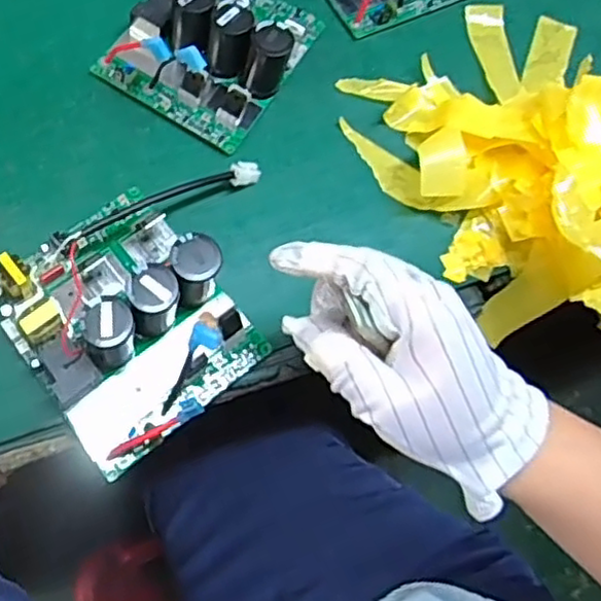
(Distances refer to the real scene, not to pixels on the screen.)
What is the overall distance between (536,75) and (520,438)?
0.31 metres

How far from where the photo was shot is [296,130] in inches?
18.83

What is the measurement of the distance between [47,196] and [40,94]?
81mm

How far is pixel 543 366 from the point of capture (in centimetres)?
131.3

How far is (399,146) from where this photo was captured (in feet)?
1.61

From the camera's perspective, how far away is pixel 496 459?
343 millimetres

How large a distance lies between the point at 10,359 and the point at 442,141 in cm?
30.5

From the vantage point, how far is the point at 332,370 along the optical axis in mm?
332

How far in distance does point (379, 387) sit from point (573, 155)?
0.21 m

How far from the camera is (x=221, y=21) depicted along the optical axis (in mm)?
423

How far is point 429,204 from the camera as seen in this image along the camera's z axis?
0.48m

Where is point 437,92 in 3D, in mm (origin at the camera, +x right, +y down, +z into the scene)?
(95, -154, 504)

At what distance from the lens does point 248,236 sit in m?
0.45

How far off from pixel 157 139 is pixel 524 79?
0.28 meters

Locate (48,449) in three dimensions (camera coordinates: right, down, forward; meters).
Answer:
(-0.149, 0.086, 0.390)

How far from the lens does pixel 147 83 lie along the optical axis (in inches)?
17.78

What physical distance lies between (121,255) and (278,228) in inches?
4.18

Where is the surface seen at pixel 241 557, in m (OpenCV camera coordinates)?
(-0.051, 0.185, 0.539)
